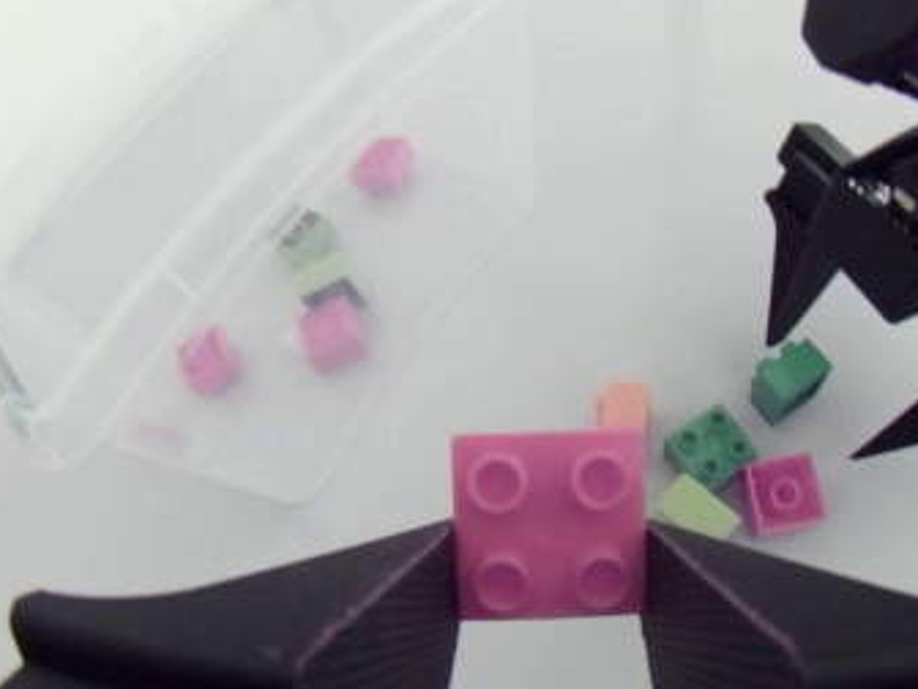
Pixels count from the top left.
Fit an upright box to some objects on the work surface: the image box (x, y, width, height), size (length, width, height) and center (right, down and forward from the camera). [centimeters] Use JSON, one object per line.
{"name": "dark green toy brick", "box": [749, 339, 82, 85], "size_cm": [3.3, 2.3, 3.1], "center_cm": [15.0, 2.0, 25.7]}

